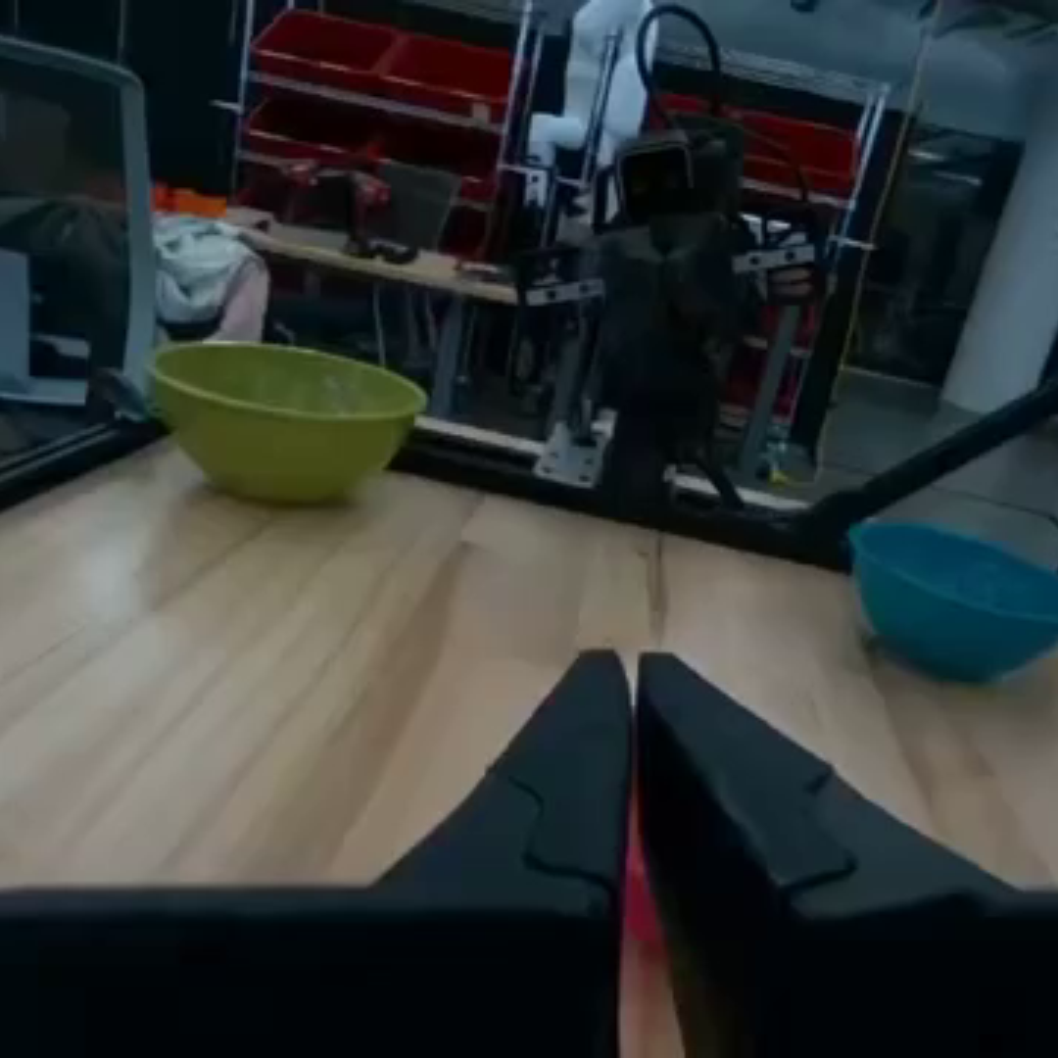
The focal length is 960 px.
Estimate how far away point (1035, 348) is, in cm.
478.6
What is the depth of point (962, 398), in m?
4.965
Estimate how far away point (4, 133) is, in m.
1.742
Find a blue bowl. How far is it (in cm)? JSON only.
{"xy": [971, 612], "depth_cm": 57.4}
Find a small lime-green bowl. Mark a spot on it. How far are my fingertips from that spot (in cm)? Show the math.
Where the fingertips would meet: pixel (651, 704), depth ≈ 11.0 cm
Small lime-green bowl: pixel (292, 415), depth ≈ 60.3 cm
Forward = object depth − fingertip depth = 60.3 − 11.0 = 49.3 cm
Right of the fingertips ≈ -18.2 cm
Down from the fingertips ≈ -9.7 cm
Straight-line distance = √(forward² + right² + down²) = √(49.3² + (-18.2)² + (-9.7)²) = 53.4 cm
